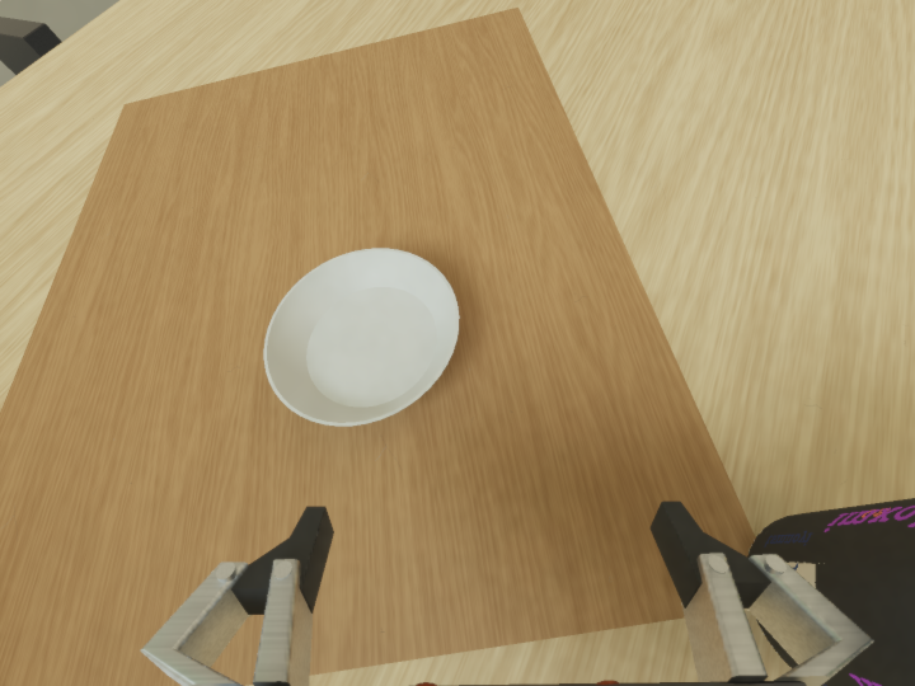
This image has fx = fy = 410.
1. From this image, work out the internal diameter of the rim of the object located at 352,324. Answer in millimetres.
111 mm
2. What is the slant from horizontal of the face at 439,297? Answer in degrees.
52°
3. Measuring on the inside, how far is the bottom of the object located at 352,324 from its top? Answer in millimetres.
19 mm
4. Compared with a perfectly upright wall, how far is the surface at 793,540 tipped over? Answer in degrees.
0°
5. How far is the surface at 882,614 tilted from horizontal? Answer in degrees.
90°
